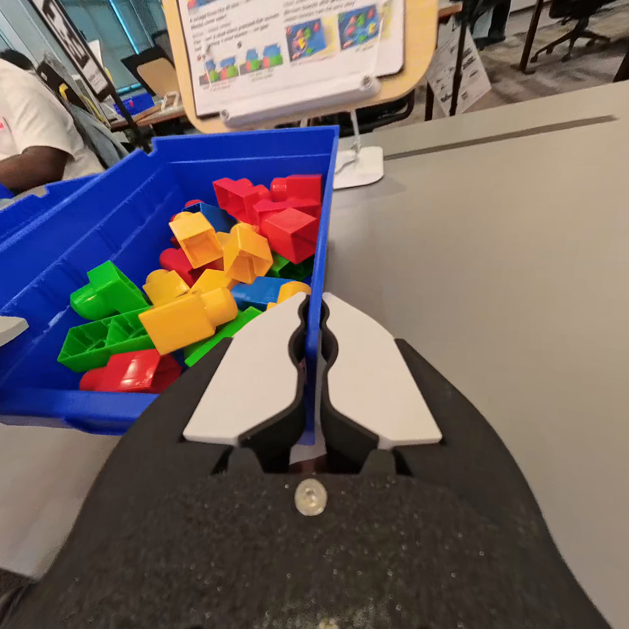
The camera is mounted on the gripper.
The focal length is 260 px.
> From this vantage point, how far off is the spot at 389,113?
Approximately 65.3 inches.
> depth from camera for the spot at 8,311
6.6 inches, roughly.
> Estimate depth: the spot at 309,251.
About 9.4 inches.
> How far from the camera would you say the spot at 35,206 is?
16.8 inches from the camera.
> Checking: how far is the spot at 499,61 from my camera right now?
About 142.1 inches from the camera.
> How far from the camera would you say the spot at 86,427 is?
Roughly 6.0 inches from the viewpoint.
